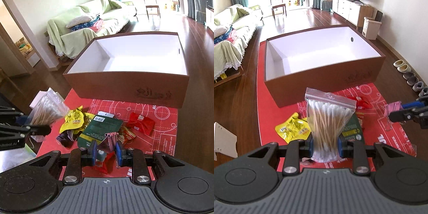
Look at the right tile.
Query: What distance separates the box at pixel <322, 79> from the camera?
Result: About 1.0 ft
Query: Any idea how far the swab bag at pixel <329, 122> is from the box at pixel <322, 79>?
Result: About 0.6 ft
Query: what is distance of the swab bag at pixel <329, 122> to the camera
Result: About 0.5 ft
